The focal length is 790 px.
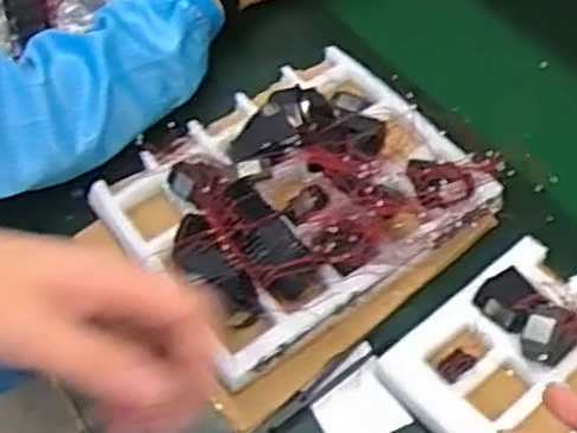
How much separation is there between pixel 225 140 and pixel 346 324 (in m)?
0.179

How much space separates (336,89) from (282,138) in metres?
0.083

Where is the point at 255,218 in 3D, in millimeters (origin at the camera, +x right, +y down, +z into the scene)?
(-24, 1, 554)

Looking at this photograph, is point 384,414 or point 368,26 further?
point 368,26

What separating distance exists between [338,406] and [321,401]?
0.014 meters

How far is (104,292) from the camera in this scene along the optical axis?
12.60 inches

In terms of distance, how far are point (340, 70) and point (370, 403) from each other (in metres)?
0.285

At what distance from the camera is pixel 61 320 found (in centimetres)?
31.4

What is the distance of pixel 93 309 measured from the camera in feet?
1.050

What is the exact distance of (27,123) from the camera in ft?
1.905

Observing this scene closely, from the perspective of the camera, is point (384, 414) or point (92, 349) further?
point (384, 414)

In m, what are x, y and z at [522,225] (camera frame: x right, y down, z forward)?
(0.170, 0.006, 0.578)

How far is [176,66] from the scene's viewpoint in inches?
25.76

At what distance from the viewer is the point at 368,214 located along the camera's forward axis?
548 millimetres

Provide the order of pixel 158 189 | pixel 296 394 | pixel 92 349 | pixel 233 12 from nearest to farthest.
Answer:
pixel 92 349
pixel 296 394
pixel 158 189
pixel 233 12

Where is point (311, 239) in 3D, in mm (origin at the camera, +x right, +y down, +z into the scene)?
(16, 17, 560)

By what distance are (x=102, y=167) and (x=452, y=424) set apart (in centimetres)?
33.2

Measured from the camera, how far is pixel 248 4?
740 mm

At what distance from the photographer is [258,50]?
28.22 inches

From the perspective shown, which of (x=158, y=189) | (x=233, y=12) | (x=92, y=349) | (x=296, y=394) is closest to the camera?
(x=92, y=349)

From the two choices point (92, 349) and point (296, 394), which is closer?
point (92, 349)

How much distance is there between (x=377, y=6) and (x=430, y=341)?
0.379 metres

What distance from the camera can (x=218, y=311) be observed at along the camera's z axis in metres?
0.536
